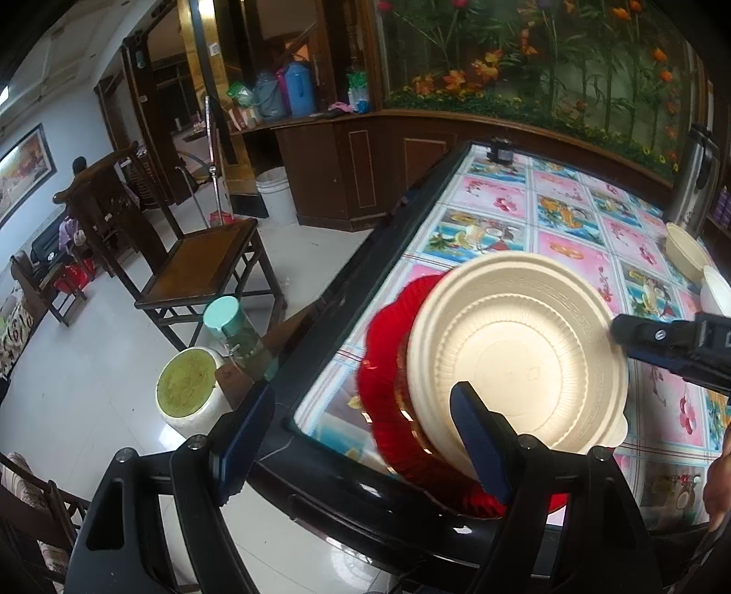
Query: From this vantage point, how far off is pixel column 350, row 443? A rough figure will do. Don't use digits.
Result: seven inches
Query: Say the depth of pixel column 396, row 231. A rough figure will do. Don't use digits.
Result: thirteen inches
Query: Which lies at the greater depth: pixel column 583, row 192 or pixel column 197, row 239?
Result: pixel column 197, row 239
Query: Looking at this photo, what's the depth of pixel column 295, row 118? A rough figure will do. Don't use digits.
Result: fifty inches
Query: If you measured straight from pixel column 386, row 99 to pixel column 396, row 231 with a ruler, what would you get? A rough figure will do. Don't use digits.
Result: fifty inches
